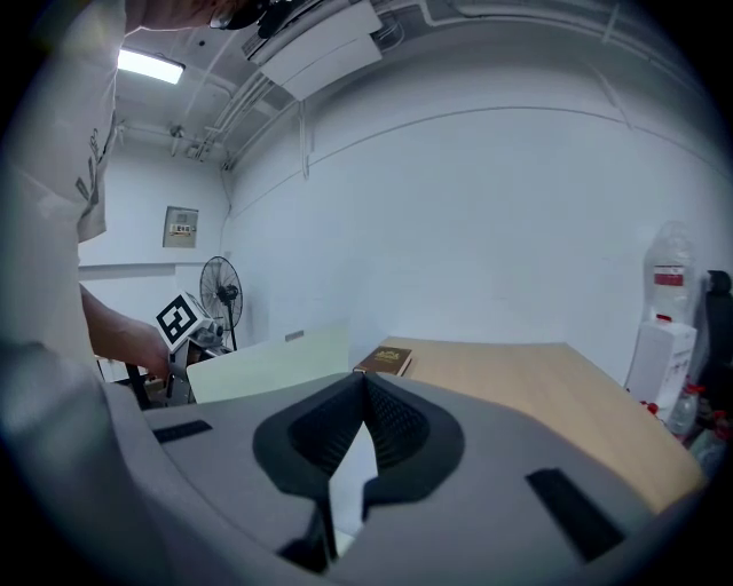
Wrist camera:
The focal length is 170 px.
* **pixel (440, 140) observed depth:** 0.8 m
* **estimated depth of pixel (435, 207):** 0.9 m
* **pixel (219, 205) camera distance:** 1.9 m
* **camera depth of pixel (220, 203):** 2.0 m
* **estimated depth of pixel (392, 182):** 1.0 m
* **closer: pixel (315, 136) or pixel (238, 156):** Pixel (315, 136)
